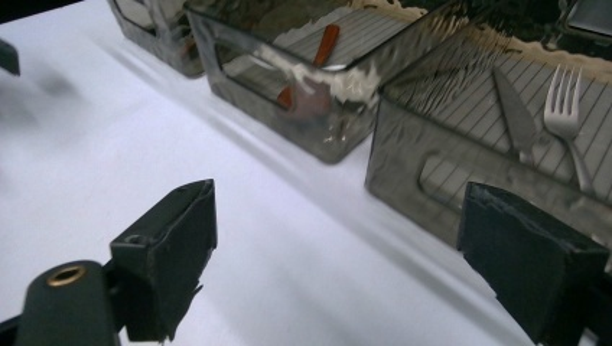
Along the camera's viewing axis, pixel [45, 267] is 18.4 cm out.
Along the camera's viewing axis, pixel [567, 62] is 29.3 cm out.
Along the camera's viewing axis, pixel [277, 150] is 23.9 cm out.
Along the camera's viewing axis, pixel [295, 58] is 18.1 cm out.
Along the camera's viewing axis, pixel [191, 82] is 30.5 cm out.
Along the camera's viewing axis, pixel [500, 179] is 13.2 cm out.
